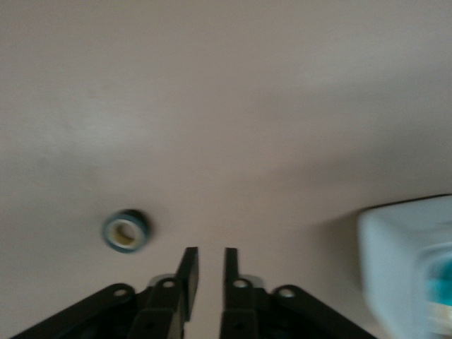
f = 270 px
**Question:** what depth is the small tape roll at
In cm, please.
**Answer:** 34.2 centimeters.

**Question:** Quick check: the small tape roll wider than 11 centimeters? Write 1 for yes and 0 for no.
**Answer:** 0

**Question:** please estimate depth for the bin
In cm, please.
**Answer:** 23.9 centimeters.

